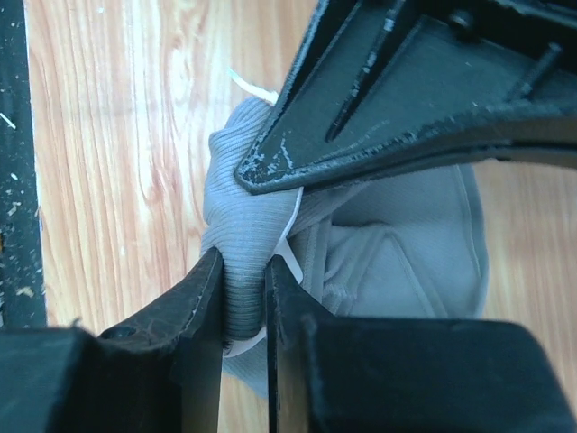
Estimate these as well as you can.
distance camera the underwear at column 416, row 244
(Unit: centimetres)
18.1

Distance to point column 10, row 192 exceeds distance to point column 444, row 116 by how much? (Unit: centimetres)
9.1

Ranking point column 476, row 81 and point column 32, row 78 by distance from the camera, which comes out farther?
point column 32, row 78

